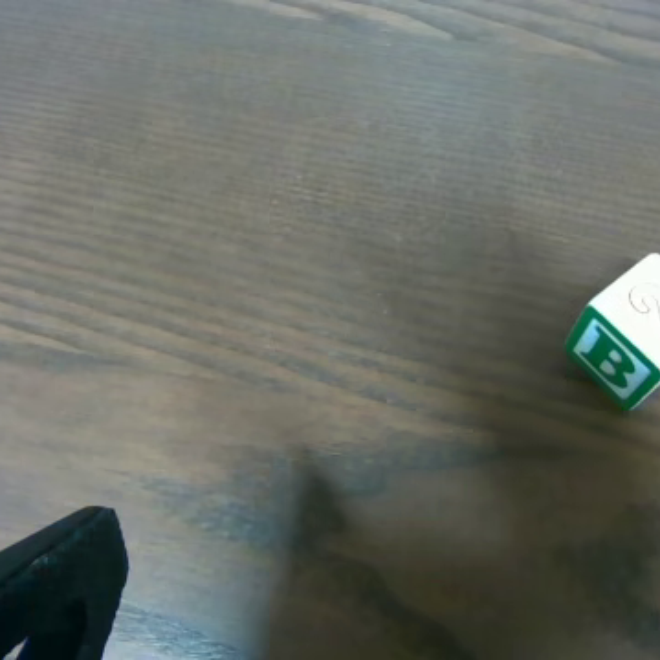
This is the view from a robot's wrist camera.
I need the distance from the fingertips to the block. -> Roughly 4.5 in
